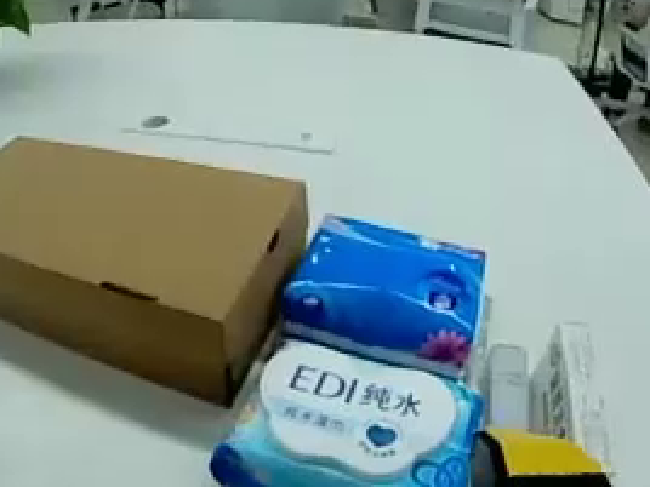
(1) I want to know how far the point at [112, 408] is from the camera. Roughly is fine.
Solution: About 13 inches
(2) I want to know how far the point at [137, 35] is from the camera. Roughly is fine.
Solution: About 42 inches
(3) I want to know how far the point at [88, 291] is from the camera. Roughly is fine.
Solution: About 12 inches
(4) I want to know how far the point at [161, 139] is from the camera. Roughly is fine.
Solution: About 25 inches
(5) I want to know how far the point at [229, 13] is from the camera. Roughly is fine.
Solution: About 55 inches
